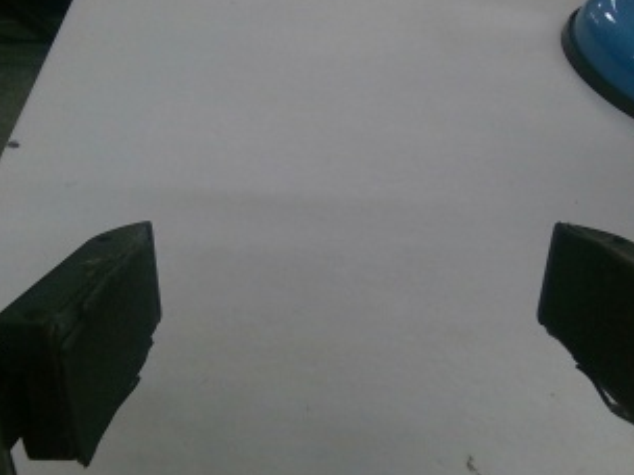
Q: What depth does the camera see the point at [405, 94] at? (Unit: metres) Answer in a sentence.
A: From the viewpoint of this photo, the point at [405, 94] is 0.224 m away.
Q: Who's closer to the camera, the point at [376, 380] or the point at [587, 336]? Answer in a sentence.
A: Between the point at [376, 380] and the point at [587, 336], the one closer to the camera is the point at [587, 336].
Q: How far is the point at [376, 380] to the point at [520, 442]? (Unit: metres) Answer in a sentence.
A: The direct distance between the point at [376, 380] and the point at [520, 442] works out to 0.046 m.
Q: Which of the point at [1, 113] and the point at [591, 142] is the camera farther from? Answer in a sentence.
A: Of the point at [1, 113] and the point at [591, 142], the one sitting further away is the point at [1, 113].
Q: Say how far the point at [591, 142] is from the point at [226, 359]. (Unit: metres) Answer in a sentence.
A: The point at [226, 359] lies at a distance from the point at [591, 142] of about 0.202 m.
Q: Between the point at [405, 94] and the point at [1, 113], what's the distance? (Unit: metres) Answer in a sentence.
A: The 3D distance between the point at [405, 94] and the point at [1, 113] comes to 1.250 m.
